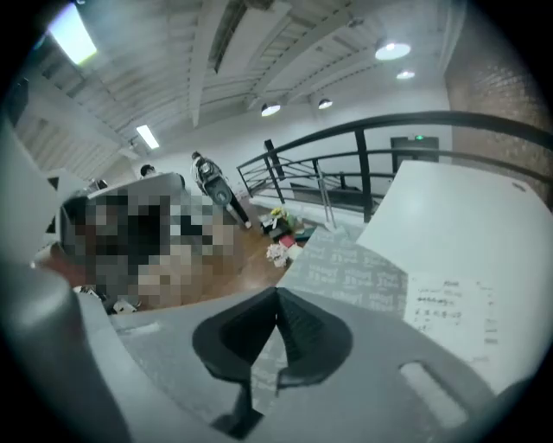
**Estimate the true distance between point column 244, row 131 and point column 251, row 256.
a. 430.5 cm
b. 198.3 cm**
a

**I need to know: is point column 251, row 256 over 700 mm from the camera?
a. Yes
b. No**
a

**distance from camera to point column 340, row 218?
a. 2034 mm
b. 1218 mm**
b

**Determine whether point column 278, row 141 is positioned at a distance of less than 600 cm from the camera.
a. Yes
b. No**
a

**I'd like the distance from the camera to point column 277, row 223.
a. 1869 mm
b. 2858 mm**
a

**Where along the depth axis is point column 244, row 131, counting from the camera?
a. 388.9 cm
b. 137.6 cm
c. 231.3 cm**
a

